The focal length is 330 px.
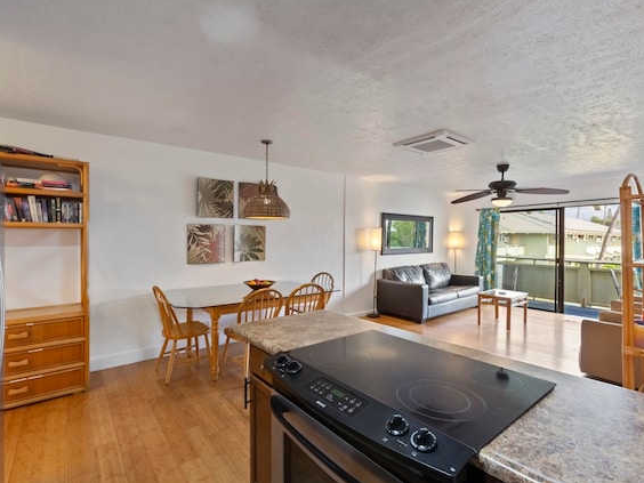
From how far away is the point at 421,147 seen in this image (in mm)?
3521

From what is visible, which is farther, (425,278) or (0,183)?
(425,278)

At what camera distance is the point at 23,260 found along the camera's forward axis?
2.84 meters

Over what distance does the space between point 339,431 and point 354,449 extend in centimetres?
6

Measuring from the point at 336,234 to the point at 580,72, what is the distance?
3.59 metres

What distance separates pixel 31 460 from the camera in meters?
1.93

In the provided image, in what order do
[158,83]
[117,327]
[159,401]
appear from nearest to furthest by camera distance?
[158,83] < [159,401] < [117,327]

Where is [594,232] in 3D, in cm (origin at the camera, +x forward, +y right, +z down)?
(601, 477, -16)

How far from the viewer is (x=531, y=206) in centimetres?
636

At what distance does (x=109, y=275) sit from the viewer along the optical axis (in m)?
3.24

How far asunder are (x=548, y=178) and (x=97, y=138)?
625 centimetres

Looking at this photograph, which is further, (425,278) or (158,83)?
(425,278)

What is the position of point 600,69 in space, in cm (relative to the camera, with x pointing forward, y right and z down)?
(197, 160, -100)

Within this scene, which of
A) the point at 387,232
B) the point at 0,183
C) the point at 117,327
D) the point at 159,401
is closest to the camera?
the point at 0,183

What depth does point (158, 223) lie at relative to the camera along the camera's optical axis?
139 inches

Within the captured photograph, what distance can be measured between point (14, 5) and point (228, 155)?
2.56 meters

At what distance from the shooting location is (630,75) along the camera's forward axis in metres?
2.06

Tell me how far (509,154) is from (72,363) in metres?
4.83

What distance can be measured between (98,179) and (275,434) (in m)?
3.12

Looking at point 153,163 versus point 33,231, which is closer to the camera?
point 33,231

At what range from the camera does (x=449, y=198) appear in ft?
24.2

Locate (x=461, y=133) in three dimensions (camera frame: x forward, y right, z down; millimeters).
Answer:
(3122, 1291, -1008)

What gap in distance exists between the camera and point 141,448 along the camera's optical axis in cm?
208
